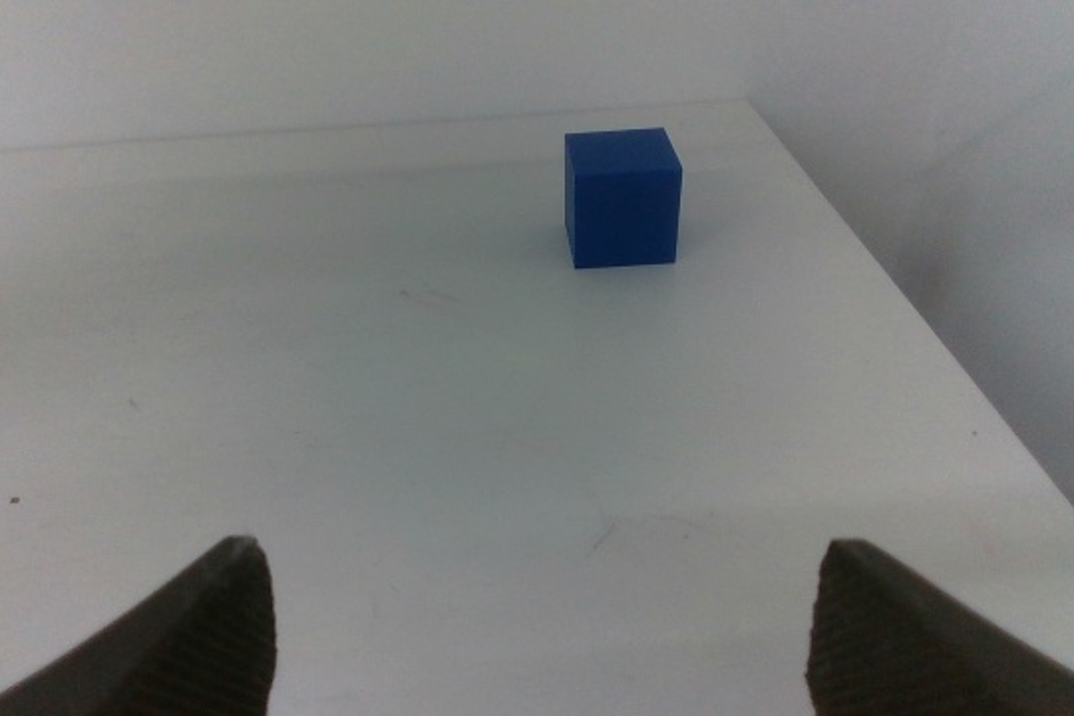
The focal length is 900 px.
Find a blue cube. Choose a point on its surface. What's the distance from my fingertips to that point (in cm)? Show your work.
Where the fingertips would meet: at (539, 605), depth ≈ 11.9 cm
Blue cube: at (623, 170), depth ≈ 42.2 cm
Ahead = object depth - fingertip depth = 42.2 - 11.9 = 30.3 cm
Right of the fingertips ≈ 5.8 cm
Down from the fingertips ≈ -12.2 cm
Distance = √(ahead² + right² + down²) = √(30.3² + 5.8² + (-12.2)²) = 33.2 cm
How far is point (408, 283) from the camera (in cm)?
44.9
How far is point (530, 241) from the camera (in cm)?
47.7
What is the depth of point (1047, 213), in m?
0.516
